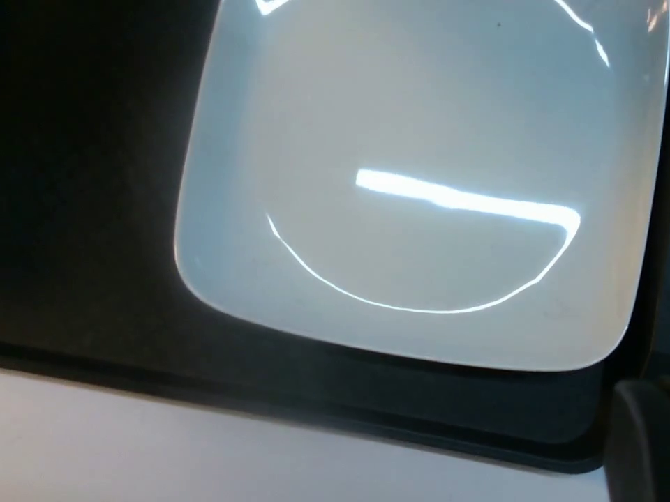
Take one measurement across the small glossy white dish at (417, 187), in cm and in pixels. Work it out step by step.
Physical size ≈ 24.6 cm
Edges: (189, 145), (652, 191)
Size in pixels = √((652 - 189)² + (191 - 145)²) = 465 px
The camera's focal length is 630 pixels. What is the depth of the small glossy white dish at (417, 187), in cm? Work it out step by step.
Depth = focal length × physical size / size in pixels = 630 × 24.6 / 465 = 33.3 cm
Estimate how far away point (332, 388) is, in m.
0.330
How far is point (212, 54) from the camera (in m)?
0.335
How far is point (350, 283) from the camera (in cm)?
33.6
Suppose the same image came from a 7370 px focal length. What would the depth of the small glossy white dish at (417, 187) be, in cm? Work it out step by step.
Depth = focal length × physical size / size in pixels = 7370 × 24.6 / 465 = 389.9 cm
